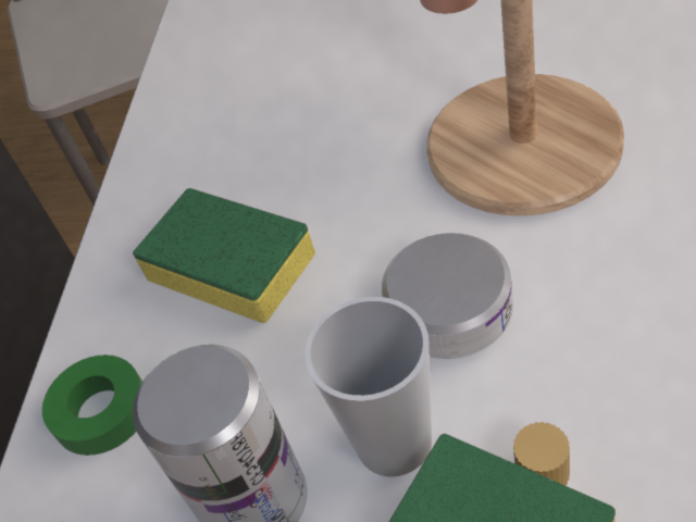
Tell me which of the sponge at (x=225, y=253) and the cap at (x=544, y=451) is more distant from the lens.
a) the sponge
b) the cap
a
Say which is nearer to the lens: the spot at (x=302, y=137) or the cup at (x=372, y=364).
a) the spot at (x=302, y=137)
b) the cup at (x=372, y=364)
b
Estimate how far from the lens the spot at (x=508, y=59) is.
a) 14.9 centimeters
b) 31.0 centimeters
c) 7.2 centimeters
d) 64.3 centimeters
d
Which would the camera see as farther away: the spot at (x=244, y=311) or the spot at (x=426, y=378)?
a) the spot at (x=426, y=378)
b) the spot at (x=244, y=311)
b
